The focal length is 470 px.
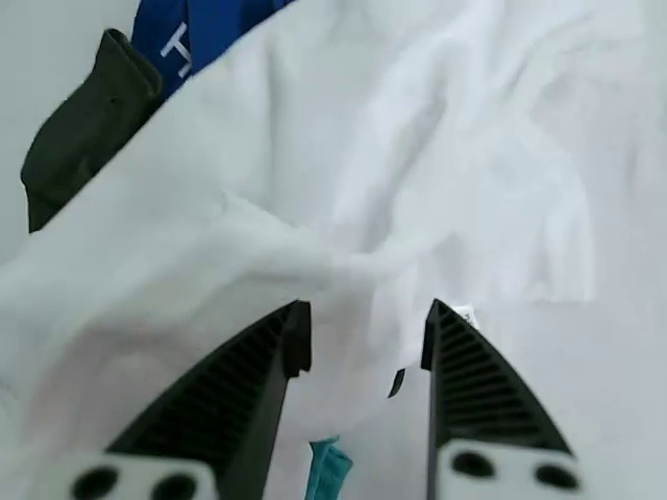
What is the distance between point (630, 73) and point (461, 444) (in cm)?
18.4

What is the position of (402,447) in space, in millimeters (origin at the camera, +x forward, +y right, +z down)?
(229, 34, 96)

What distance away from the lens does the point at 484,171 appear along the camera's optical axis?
209 millimetres

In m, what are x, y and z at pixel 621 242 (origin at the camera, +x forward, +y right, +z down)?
(0.198, 0.121, -0.003)

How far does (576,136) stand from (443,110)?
5.7 cm

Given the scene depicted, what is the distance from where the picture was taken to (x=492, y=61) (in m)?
0.206

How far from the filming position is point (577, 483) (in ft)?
0.244

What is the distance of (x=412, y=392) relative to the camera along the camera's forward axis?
0.226 metres

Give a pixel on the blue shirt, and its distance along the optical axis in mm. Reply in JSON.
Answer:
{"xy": [197, 31], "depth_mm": 206}

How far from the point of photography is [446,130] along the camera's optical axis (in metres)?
0.206

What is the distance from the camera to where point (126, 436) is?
0.086 metres

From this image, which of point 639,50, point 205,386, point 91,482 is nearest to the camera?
point 91,482

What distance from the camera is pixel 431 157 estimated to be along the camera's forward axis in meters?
0.205

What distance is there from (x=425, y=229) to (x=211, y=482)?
0.148 m

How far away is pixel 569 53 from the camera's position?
199mm

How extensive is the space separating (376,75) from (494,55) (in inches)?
2.08

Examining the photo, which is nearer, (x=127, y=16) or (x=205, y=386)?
(x=205, y=386)

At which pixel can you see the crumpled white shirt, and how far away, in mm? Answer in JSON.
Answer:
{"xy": [438, 155], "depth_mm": 205}

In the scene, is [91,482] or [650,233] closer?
[91,482]
